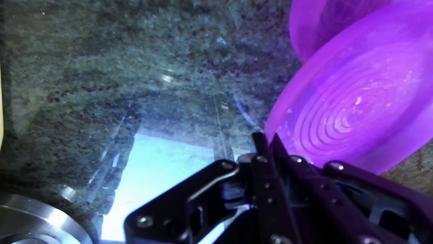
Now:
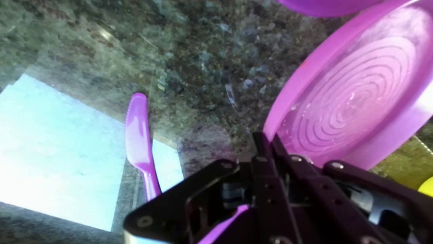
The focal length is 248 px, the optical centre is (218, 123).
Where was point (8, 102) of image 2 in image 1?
[161, 188]
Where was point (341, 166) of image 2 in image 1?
on the gripper
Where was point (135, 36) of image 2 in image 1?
[230, 124]
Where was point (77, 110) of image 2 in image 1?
hidden
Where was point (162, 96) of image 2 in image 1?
hidden
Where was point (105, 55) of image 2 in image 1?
[214, 142]
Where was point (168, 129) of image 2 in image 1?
hidden
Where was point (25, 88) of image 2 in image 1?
[170, 177]
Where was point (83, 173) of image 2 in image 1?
hidden
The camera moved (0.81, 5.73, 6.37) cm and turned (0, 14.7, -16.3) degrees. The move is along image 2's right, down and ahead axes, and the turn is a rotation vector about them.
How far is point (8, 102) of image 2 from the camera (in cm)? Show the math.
In image 1: (161, 188)
Lens distortion: small
Without the rotation = (161, 188) rotated by (0, -14.7, 16.3) degrees = (70, 165)
Parallax in y = 165 - 102 = 63 px
Pixels from centre = 165 - 123 = 42 px
Depth = (focal length × move down - pixels from centre × move ahead) / parallax = (248 × 5.73 - 42 × 6.37) / 63 = (1421.04 - 267.54) / 63 = 1153.5 / 63 = 18.3 cm
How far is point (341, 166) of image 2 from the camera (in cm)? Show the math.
In image 1: it moves with the camera, so can't triangulate
Depth ≈ 11.9 cm
